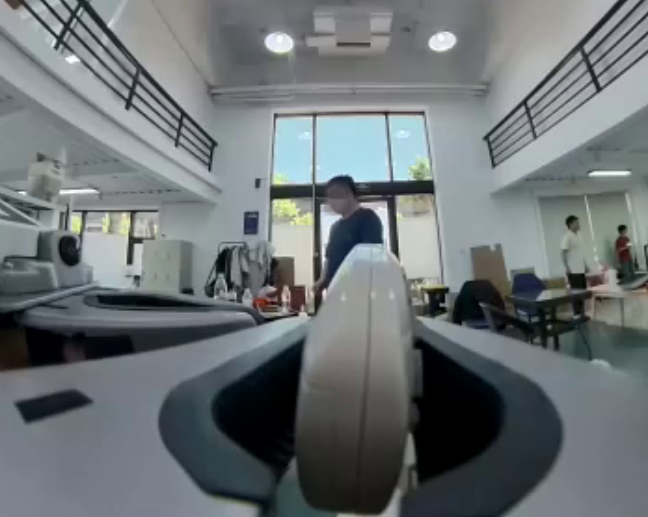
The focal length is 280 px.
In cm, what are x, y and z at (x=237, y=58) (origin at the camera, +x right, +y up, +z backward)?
(-182.5, 373.5, -447.0)

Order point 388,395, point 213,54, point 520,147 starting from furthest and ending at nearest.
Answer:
point 213,54 > point 520,147 > point 388,395

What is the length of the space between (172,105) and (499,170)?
566.7 centimetres

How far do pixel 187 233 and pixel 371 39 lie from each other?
4.790m

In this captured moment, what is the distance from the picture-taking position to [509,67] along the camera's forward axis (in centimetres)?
347.0

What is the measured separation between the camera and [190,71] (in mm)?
3945

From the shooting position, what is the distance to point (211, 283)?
472.0 cm

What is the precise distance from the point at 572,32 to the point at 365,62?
11.840 ft

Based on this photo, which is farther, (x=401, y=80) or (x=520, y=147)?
(x=401, y=80)

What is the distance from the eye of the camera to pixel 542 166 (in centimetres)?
322.6

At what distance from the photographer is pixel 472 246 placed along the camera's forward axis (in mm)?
4726

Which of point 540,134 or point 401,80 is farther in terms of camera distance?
point 401,80

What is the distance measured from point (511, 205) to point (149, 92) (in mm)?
6334

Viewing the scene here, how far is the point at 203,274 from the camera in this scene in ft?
16.243

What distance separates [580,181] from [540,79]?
2.726m

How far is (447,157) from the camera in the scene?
477.0 cm

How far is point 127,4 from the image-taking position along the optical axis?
2.259 m

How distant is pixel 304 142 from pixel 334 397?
5480 mm

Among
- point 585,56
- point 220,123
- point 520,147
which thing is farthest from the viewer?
point 220,123

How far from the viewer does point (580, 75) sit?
6.775 feet

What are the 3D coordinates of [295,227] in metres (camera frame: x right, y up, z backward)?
(-0.525, 0.538, -5.092)

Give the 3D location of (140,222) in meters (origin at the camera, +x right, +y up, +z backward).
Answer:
(-3.617, 0.539, -5.153)

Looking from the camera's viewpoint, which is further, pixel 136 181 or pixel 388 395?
pixel 136 181
